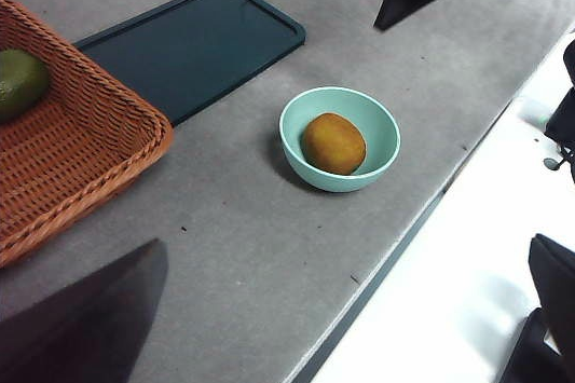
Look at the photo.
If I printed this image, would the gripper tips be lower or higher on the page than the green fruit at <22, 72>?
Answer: lower
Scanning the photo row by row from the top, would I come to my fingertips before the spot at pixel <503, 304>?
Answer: yes
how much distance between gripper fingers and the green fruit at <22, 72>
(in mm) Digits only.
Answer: 447
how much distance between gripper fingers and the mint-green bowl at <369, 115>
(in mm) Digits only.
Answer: 400
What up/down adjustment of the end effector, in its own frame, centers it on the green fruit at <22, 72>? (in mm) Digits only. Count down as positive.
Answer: 34
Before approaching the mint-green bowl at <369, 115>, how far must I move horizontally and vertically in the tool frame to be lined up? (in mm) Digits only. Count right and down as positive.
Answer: 20, 95
